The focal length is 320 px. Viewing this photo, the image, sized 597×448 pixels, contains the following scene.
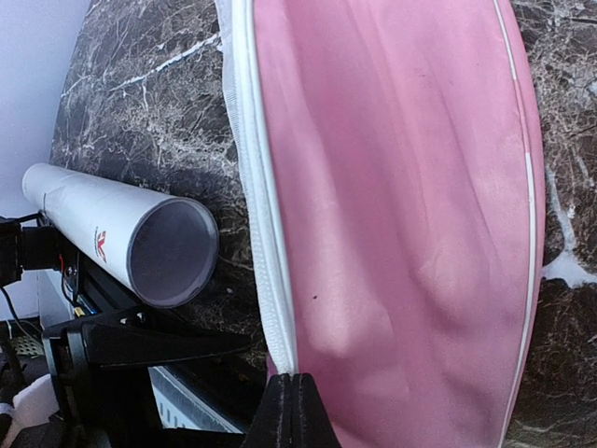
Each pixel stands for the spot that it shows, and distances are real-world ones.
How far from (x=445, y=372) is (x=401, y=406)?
0.023m

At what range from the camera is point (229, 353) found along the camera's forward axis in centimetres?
15.1

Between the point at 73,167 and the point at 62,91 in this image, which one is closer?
the point at 73,167

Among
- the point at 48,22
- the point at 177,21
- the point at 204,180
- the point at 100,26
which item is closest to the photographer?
the point at 204,180

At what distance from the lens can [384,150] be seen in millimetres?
132

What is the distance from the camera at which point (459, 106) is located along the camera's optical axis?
0.111 metres

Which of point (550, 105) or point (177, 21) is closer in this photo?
point (550, 105)

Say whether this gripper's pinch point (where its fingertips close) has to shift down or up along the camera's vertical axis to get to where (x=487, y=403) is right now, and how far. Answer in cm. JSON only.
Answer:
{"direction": "down", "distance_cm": 2.5}

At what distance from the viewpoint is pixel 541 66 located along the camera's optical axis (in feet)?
0.323

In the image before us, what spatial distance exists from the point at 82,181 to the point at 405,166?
24.2 centimetres

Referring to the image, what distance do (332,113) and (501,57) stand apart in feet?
0.257

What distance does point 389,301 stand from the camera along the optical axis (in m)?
0.121

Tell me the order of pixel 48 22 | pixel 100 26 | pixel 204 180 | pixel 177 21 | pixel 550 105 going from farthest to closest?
pixel 48 22
pixel 100 26
pixel 177 21
pixel 204 180
pixel 550 105

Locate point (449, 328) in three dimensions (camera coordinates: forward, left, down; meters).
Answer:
(0.114, -0.065, 0.042)

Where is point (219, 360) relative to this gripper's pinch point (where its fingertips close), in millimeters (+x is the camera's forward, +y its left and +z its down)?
(114, 50, 44)

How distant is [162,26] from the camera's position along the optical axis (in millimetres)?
254

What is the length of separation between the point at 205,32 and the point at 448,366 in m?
0.270

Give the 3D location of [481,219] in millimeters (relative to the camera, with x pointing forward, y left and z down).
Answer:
(109, -75, -2)

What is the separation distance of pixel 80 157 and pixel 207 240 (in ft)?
0.974

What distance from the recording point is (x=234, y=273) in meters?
0.196

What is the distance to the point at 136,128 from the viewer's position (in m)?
0.269

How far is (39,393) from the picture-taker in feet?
0.360

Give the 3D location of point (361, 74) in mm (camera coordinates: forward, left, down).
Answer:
(128, -32, -66)

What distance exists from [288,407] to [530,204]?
0.365 feet

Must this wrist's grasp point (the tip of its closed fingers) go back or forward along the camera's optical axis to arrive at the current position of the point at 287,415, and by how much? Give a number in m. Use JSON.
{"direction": "back", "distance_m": 0.023}

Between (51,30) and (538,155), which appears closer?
(538,155)

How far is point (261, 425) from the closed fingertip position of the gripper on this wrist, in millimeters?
30
